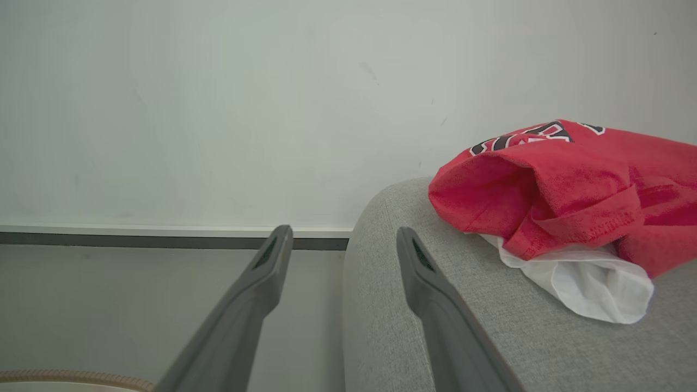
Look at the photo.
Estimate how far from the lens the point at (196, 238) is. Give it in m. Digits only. 0.651
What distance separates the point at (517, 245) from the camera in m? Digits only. 0.175
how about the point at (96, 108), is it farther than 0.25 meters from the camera Yes.
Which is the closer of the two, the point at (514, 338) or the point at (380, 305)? point at (514, 338)
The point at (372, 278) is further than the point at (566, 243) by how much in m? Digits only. 0.099
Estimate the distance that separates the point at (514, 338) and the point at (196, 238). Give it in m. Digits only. 0.684
